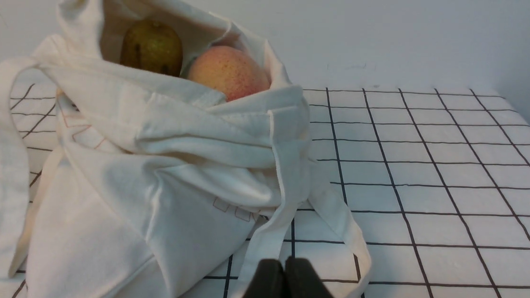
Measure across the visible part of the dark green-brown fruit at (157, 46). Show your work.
Physical span ≈ 4.6 cm
Edge pixels: (123, 39), (182, 52)
Apparent span = √((182 − 123)² + (52 − 39)²) = 60 px
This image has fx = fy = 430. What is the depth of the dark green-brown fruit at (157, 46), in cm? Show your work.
Distance = focal length × physical span / apparent span = 430 × 4.6 / 60 = 33.0 cm
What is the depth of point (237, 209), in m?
0.301
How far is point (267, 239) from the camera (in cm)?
31.1
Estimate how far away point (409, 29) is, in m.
0.525
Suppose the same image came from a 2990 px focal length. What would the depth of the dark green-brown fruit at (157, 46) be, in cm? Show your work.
Distance = focal length × physical span / apparent span = 2990 × 4.6 / 60 = 229.2 cm
